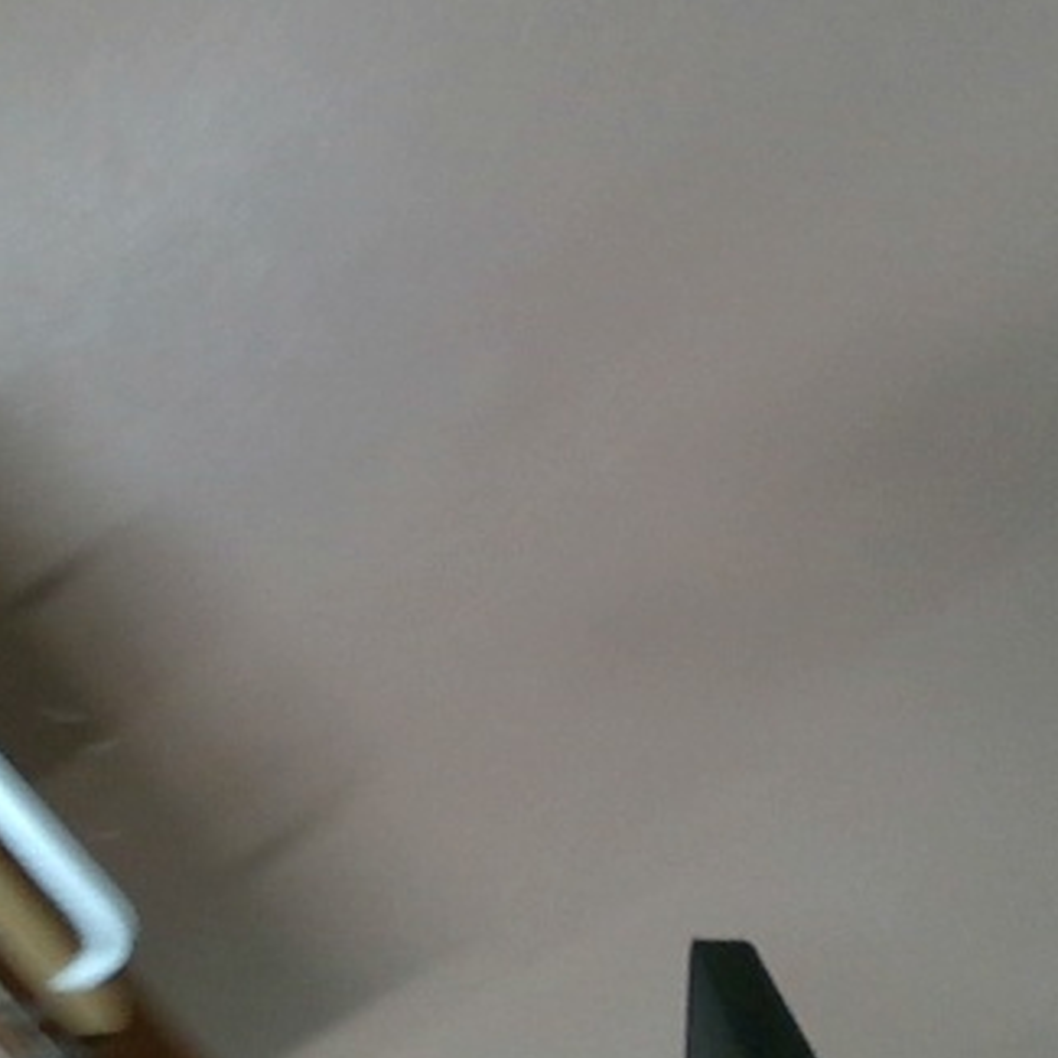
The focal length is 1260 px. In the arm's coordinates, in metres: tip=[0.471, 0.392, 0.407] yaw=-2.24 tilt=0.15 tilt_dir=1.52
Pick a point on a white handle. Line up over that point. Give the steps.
White handle: pixel (27, 828)
Spot straight below the gripper: (496, 460)
Offset right in the picture ≈ -0.163 m
Offset up in the picture ≈ -0.110 m
Picture right, in the arm's axes = (cos(yaw), sin(yaw)) = (cos(-2.24), sin(-2.24)) = (-0.620, -0.784)
Picture up, in the arm's axes = (-sin(yaw), cos(yaw)) = (0.784, -0.620)
Move = offset right × picture right + offset up × picture up = -0.163 × (-0.620, -0.784) + (-0.110) × (0.784, -0.620) = (0.015, 0.196) m
Goal = tip + move = (0.471, 0.392) + (0.015, 0.196) = (0.486, 0.588) m
Distance to move = √(0.015² + 0.196²) = 0.197 m
Lined up to begin with (within 0.02 m)? 0.197 ≥ 0.02, so no
